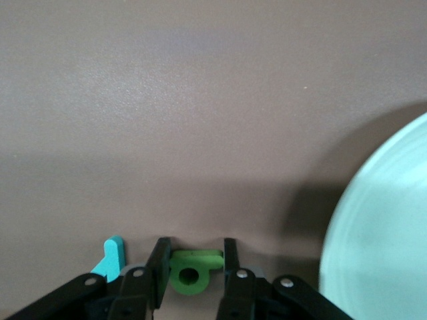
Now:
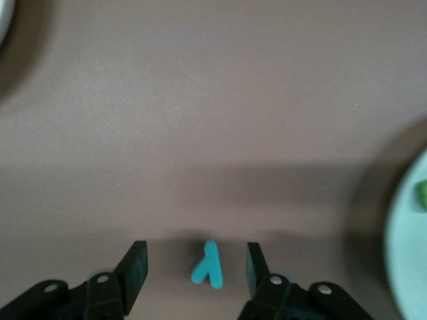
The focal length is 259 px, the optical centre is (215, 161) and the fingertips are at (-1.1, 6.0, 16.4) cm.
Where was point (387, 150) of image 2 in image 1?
[326, 158]
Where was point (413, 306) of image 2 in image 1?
out of view
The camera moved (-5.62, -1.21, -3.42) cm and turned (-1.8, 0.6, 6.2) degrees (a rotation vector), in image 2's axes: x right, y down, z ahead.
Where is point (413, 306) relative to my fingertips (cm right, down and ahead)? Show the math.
In image 1: out of view, so can't triangulate
Depth: about 17.9 cm
Right of the camera = (x - centre x) * depth / focal length = (413 - 215) * 17.9 / 259 = 13.7 cm
Down from the camera = (y - centre y) * depth / focal length = (306 - 161) * 17.9 / 259 = 10.0 cm
From the fingertips = (right, down, depth) - fingertips = (13.7, 10.0, 17.9) - (-1.1, 6.0, 16.4) = (14.8, 4.0, 1.5) cm
Would the fingertips close on that exact spot? no
